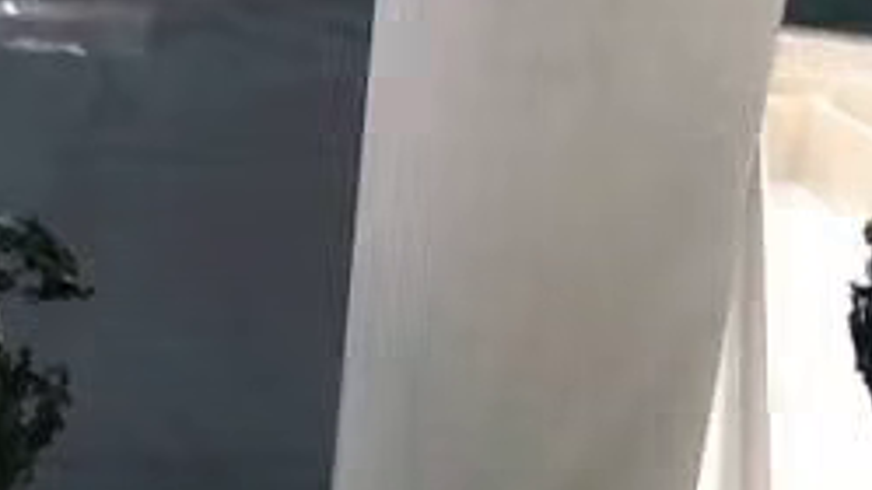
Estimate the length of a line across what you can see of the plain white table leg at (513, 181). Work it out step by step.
True size ≈ 3.2 cm
Edge pixels: (362, 166), (745, 205)
Apparent size = √((745 − 362)² + (205 − 166)²) = 385 px
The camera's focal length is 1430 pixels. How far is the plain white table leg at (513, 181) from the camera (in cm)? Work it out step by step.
Distance = focal length × true size / apparent size = 1430 × 3.2 / 385 = 11.9 cm
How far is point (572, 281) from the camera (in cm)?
11.4
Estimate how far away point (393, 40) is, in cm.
11.9
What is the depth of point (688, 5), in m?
0.108
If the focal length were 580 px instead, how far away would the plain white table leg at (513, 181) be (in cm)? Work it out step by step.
Distance = focal length × true size / apparent size = 580 × 3.2 / 385 = 4.8 cm
